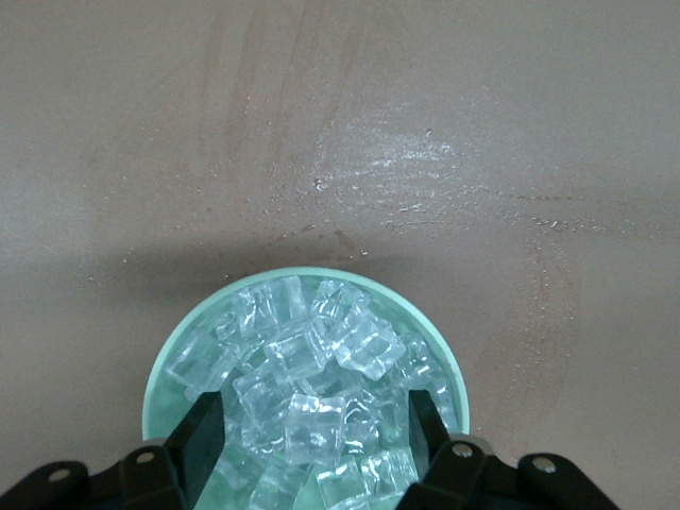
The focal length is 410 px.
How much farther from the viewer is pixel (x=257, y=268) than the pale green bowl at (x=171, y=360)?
About 0.048 meters.
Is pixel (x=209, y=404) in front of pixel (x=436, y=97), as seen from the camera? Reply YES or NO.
YES.
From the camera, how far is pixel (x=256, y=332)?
About 0.176 meters.
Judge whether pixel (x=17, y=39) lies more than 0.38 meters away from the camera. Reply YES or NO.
NO.
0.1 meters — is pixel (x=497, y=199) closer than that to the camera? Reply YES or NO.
NO.
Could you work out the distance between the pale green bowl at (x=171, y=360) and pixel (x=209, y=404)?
About 0.036 meters.
